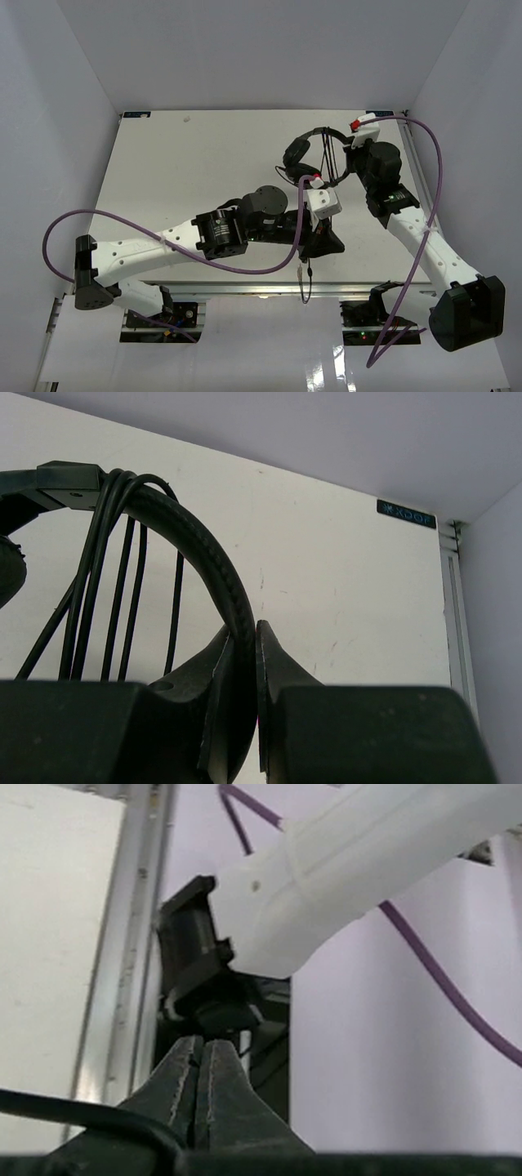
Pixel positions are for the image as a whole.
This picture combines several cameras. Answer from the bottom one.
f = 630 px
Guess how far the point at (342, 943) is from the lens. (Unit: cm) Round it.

60

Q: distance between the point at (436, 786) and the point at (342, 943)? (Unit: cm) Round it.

33

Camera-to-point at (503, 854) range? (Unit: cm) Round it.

73

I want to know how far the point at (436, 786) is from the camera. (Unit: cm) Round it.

28

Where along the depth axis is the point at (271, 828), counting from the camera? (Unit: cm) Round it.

63

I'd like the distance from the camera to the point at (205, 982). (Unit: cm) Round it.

38

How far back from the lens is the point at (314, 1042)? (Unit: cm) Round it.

54

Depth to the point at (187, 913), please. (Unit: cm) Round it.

39

